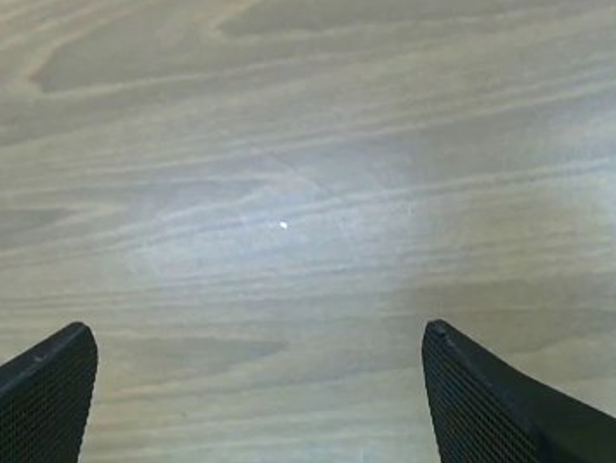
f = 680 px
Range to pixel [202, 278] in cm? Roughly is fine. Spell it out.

thirty-one centimetres

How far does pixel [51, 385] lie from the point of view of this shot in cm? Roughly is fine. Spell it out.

twelve centimetres

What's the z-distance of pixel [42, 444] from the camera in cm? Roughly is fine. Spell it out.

twelve centimetres

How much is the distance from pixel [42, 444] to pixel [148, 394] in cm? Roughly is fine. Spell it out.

twenty-one centimetres

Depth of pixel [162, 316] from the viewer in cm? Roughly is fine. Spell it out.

thirty-two centimetres

